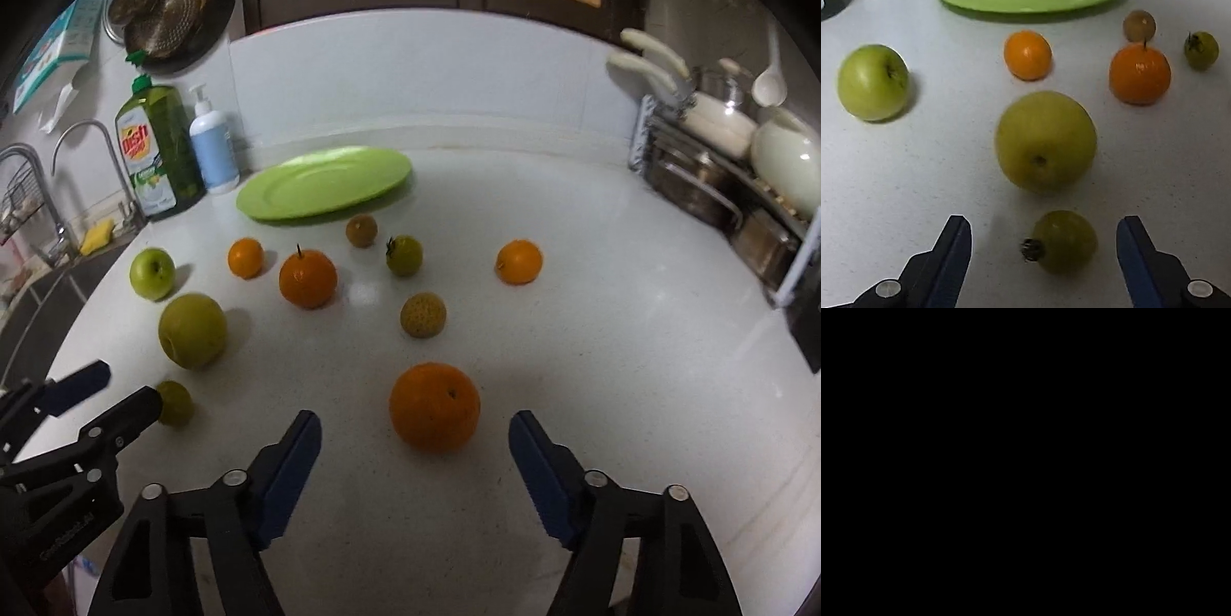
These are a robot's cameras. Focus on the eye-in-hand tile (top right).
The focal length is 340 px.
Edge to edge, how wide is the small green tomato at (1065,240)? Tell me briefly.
I'd put it at 0.028 meters.
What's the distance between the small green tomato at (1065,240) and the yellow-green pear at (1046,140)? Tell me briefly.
That's roughly 0.043 meters.
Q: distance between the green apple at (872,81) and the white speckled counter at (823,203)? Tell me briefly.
Just about 0.080 meters.
